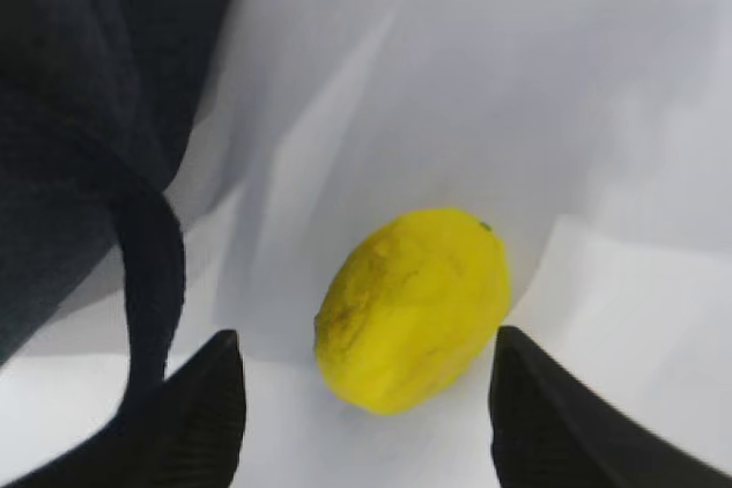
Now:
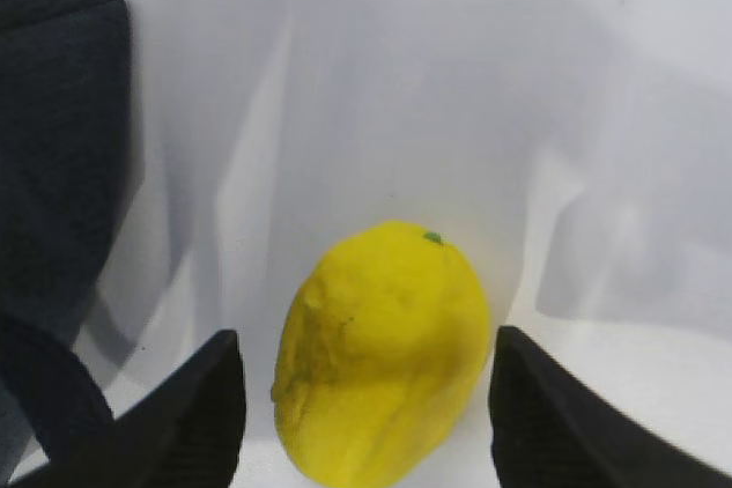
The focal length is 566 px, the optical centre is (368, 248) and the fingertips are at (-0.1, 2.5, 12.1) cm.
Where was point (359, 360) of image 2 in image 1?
[414, 306]
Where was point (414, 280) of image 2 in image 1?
[470, 254]
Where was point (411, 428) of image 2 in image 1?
[438, 368]
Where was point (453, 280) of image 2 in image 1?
[498, 261]
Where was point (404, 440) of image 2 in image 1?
[430, 376]
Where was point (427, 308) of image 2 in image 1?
[476, 277]
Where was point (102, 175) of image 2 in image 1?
[188, 100]
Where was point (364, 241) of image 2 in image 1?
[434, 216]
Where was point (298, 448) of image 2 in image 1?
[343, 366]
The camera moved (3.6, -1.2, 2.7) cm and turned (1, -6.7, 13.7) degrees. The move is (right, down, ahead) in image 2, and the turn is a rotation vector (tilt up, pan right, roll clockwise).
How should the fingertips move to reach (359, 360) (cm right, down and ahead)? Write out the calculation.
In image 1: (414, 306)
Lens distortion: small
With the camera's turn undone = (414, 306) rotated by (-1, 6.7, -13.7) degrees = (495, 296)
Disparity in x = 495 − 359 = 136 px
Pixels from centre = 495 − 368 = 127 px
Depth = (focal length × move right − pixels from centre × move ahead) / disparity = (566 × 3.6 − 127 × 2.7) / 136 = (2037.6 − 342.9) / 136 = 1694.7 / 136 = 12.5 cm
Right of the camera = (x − centre x) × depth / focal length = (359 − 368) × 12.5 / 566 = -0.2 cm
Down from the camera = (y − centre y) × depth / focal length = (360 − 248) × 12.5 / 566 = 2.5 cm
Offset = (right, down, depth) − fingertips = (-0.2, 2.5, 12.5) − (-0.1, 2.5, 12.1) = (-0.1, 0.0, 0.4) cm
Between the fingers? yes
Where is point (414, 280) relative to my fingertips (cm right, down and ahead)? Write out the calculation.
In image 1: (470, 254)
Lens distortion: small
With the camera's turn undone = (470, 254) rotated by (-1, 6.7, -13.7) degrees = (539, 231)
Disparity in x = 539 − 414 = 125 px
Pixels from centre = 539 − 368 = 171 px
Depth = (focal length × move right − pixels from centre × move ahead) / disparity = (566 × 3.6 − 171 × 2.7) / 125 = (2037.6 − 461.7) / 125 = 1575.9 / 125 = 12.6 cm
Right of the camera = (x − centre x) × depth / focal length = (414 − 368) × 12.6 / 566 = 1.0 cm
Down from the camera = (y − centre y) × depth / focal length = (280 − 248) × 12.6 / 566 = 0.7 cm
Offset = (right, down, depth) − fingertips = (1.0, 0.7, 12.6) − (-0.1, 2.5, 12.1) = (1.1, -1.8, 0.5) cm
Between the fingers? maybe
